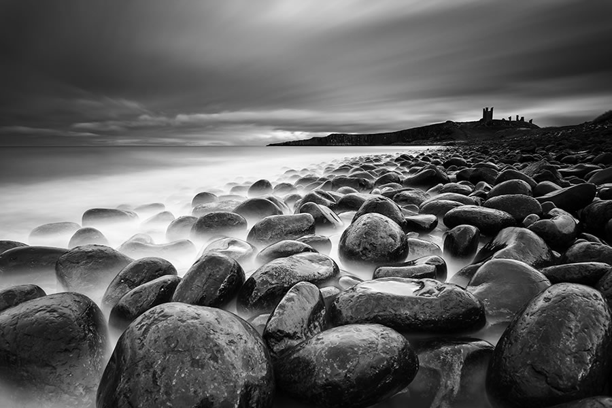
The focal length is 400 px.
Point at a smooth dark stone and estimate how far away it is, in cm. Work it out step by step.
Position in the image: (409, 306)
Endpoints: (334, 302), (483, 310)
Size in the image = sqrt((483 - 334)^2 + (310 - 302)^2) = 149 px
Physical size ≈ 70.0 cm
Distance = focal length * physical size / size in the image = 400 * 70.0 / 149 = 187.9 cm
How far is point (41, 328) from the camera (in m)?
1.67
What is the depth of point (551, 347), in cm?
146.5
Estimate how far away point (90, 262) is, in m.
2.58
